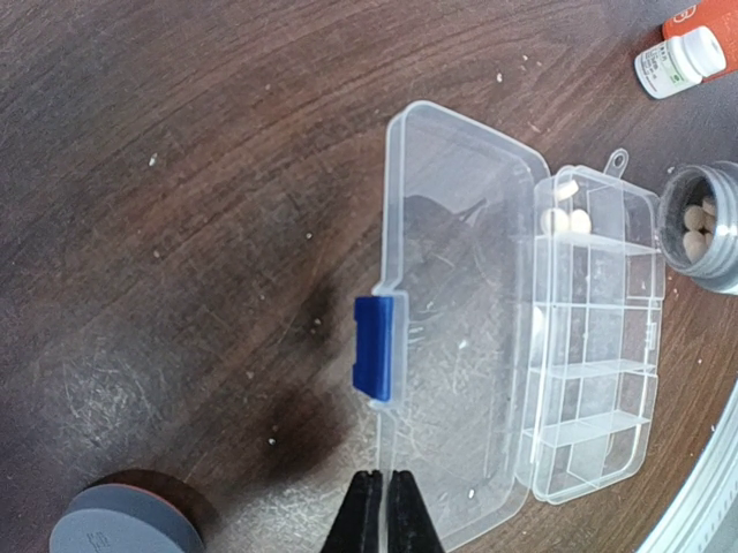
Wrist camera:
I need to know: is pixel x=397, y=28 over 63 mm from the camera?
Answer: yep
Could you figure out which of pixel x=516, y=89 and pixel x=198, y=318 is farther away?
Answer: Looks like pixel x=516, y=89.
What's the camera depth reading for pixel x=204, y=119?
Answer: 104 mm.
Distance from pixel x=437, y=236 to pixel x=397, y=28?
Answer: Approximately 81 mm.
Less than 87 mm from the camera: is that where pixel x=437, y=236 is?
Answer: nope
